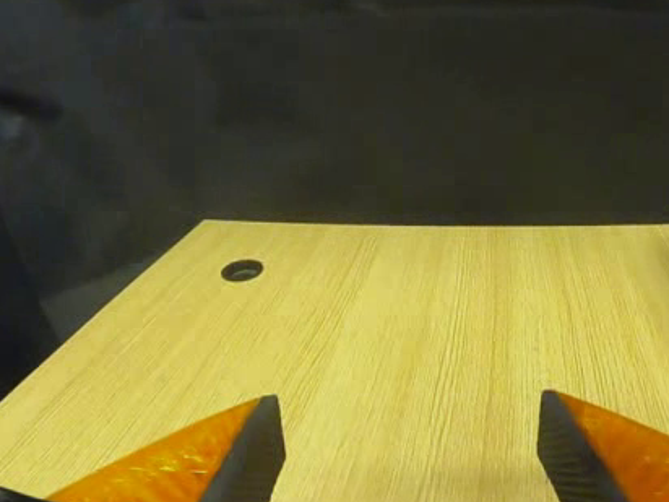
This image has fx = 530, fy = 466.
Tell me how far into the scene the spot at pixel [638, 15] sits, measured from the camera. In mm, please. 399 mm
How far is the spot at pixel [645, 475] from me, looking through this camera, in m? 0.092 m
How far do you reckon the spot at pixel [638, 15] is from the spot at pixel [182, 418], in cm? 61.7 cm
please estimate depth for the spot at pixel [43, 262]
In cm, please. 65.2 cm
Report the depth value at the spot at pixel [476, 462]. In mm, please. 358 mm
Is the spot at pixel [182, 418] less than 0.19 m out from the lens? no
